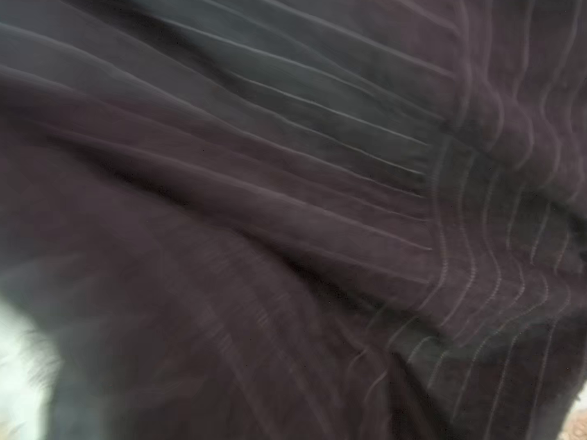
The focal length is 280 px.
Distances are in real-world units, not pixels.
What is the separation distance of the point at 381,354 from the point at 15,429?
0.167m

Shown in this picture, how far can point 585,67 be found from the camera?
0.083m

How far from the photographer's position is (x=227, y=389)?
58 mm

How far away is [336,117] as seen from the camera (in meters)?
0.090

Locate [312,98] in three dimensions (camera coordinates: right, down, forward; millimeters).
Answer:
(7, -37, 88)

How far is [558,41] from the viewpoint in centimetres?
8.1

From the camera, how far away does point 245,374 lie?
0.062 m

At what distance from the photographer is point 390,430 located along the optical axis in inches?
2.72

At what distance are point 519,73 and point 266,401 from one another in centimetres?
11.7

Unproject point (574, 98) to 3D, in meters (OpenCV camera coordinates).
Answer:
(0.098, -0.040, 0.087)

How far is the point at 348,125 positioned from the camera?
0.090m

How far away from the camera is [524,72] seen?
0.084 m

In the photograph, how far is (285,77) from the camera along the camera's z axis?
0.280ft

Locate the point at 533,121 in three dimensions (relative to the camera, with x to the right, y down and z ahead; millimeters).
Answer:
(82, -31, 86)
